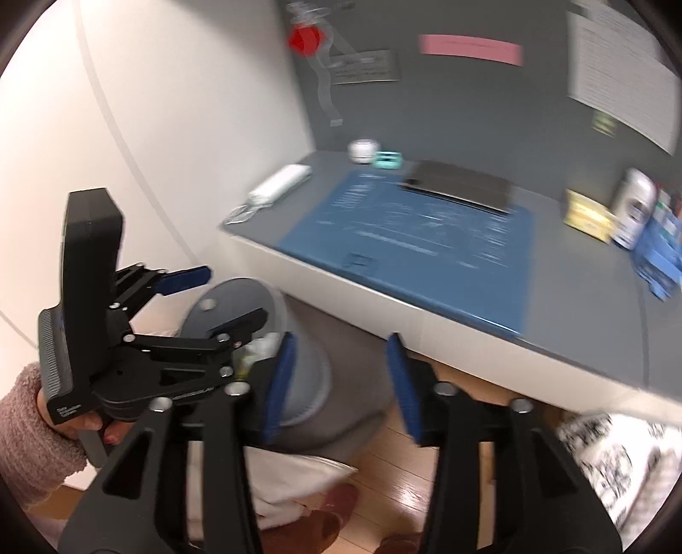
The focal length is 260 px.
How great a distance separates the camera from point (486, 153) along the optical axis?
0.511 m

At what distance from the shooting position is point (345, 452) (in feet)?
1.226

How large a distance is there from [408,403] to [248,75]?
0.740 metres

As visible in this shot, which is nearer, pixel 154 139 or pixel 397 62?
pixel 154 139

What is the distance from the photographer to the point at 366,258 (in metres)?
0.442

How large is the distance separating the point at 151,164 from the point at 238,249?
1.066 ft

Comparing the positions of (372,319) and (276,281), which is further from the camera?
(276,281)

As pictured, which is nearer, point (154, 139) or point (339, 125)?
point (154, 139)

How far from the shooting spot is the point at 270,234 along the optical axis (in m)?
0.546

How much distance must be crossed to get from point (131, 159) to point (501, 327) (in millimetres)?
715

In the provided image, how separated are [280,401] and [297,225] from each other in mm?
488

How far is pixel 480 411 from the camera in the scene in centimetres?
6.7

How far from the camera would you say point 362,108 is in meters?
0.602

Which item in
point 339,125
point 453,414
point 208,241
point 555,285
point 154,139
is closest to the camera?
point 453,414

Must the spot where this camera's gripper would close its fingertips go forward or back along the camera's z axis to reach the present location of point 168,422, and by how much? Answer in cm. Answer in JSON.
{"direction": "back", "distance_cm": 7.3}

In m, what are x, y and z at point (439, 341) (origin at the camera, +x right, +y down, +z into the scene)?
(0.176, 0.121, 0.433)

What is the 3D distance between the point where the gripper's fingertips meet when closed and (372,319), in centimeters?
39.4

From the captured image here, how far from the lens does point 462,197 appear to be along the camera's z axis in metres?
0.491

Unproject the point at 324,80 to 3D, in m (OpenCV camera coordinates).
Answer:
(-0.044, -0.534, 0.579)

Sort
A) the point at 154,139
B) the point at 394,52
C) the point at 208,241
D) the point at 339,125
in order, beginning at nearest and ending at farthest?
the point at 154,139, the point at 394,52, the point at 208,241, the point at 339,125

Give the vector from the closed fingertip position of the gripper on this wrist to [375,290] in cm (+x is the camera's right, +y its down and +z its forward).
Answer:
(5.6, -0.9, 29.8)

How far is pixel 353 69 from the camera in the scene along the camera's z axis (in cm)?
51.4

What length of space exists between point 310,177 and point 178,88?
0.427 m

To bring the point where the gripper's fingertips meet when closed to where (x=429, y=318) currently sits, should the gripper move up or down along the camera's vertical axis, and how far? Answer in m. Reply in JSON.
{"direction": "down", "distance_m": 0.033}

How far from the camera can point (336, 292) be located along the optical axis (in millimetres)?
510

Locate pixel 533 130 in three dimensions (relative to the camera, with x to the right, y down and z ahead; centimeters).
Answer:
(42.1, -31.4, 39.0)

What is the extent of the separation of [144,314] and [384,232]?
22.66 inches
